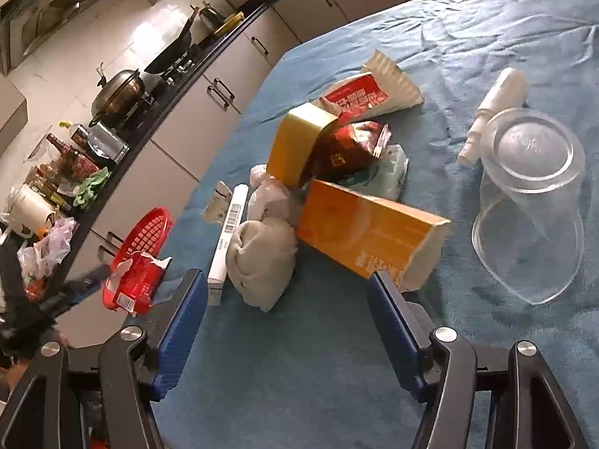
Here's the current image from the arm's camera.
Prompt: Measure the width of the orange carton from the image.
(A) 0.025 meters
(B) 0.050 meters
Response: (B) 0.050 meters

Prompt: How far is the orange carton seen at (x=370, y=234) to the grey wad seen at (x=263, y=259)?
(A) 0.077 meters
(B) 0.128 meters
(C) 0.046 meters
(D) 0.214 meters
Response: (A) 0.077 meters

Prompt: Can you tell how far the grey wad is from the camera?
(A) 0.208 meters
(B) 0.120 meters
Response: (A) 0.208 meters

